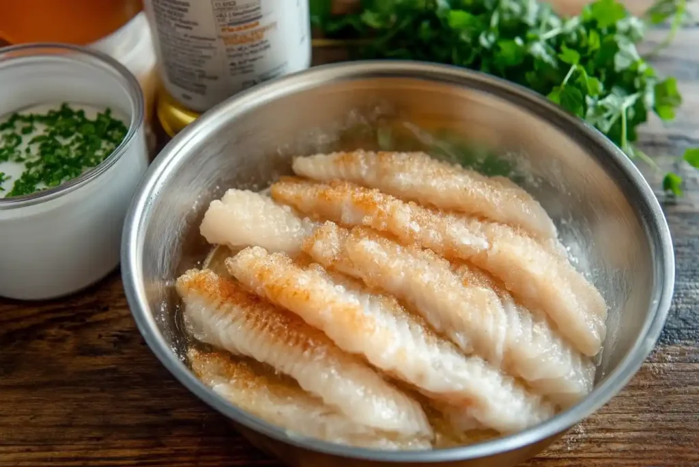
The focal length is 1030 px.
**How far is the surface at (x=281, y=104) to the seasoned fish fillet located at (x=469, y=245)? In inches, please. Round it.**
Roughly 4 in in a straight line.

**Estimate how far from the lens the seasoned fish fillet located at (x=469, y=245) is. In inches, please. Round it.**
The camera is 15 in from the seasoned fish fillet located at (x=469, y=245).

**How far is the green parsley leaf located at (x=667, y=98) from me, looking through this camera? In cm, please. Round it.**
Around 47 cm.

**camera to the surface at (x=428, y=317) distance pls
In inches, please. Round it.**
Looks like 15 in.

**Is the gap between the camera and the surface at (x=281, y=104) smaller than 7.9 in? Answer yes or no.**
No.

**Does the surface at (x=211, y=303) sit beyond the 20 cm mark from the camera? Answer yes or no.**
Yes.

